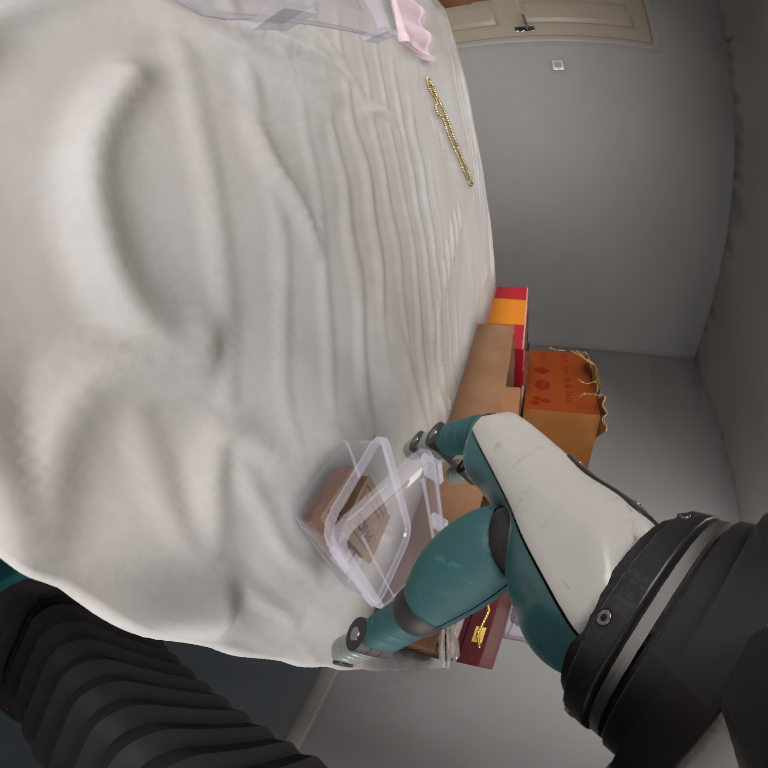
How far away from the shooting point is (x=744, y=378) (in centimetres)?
153.7

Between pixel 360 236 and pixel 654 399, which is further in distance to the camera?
pixel 654 399

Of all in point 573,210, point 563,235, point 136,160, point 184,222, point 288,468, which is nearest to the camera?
point 136,160

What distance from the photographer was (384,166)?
0.635 ft

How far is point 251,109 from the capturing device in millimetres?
93

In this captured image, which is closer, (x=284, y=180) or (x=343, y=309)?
(x=284, y=180)

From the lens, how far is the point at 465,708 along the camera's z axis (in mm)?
1211

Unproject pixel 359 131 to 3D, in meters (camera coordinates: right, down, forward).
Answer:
(-0.015, -0.152, 0.164)

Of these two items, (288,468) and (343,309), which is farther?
(343,309)

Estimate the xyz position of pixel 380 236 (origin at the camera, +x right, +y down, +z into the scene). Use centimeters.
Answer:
(-0.2, -9.4, 20.2)

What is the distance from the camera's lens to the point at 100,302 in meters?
0.062

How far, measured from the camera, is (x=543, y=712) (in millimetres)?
1061

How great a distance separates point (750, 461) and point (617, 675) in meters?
2.949

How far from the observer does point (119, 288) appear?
6.4cm

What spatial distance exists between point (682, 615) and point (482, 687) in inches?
83.91

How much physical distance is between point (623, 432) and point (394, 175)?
9.351 feet

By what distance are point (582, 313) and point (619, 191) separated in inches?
48.62

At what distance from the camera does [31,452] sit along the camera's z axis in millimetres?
45

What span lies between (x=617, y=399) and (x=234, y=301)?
10.434ft

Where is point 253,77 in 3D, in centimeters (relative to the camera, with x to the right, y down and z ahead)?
(-5.2, -12.2, 8.8)

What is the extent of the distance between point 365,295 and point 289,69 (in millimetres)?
131

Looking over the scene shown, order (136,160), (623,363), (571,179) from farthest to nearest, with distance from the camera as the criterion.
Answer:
(623,363) > (571,179) > (136,160)

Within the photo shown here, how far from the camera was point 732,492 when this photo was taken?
4.878ft
